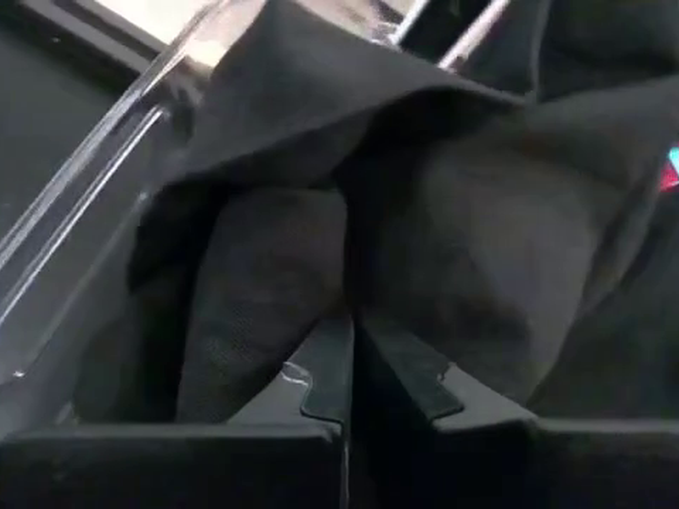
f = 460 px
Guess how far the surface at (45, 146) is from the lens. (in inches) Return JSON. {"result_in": 6.7}
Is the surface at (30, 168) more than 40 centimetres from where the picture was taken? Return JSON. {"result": false}
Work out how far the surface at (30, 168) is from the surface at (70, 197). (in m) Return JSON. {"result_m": 0.018}
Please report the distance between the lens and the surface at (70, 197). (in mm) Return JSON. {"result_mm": 168}
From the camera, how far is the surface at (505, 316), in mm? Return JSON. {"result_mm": 117}
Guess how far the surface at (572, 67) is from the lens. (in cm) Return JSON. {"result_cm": 13.7}
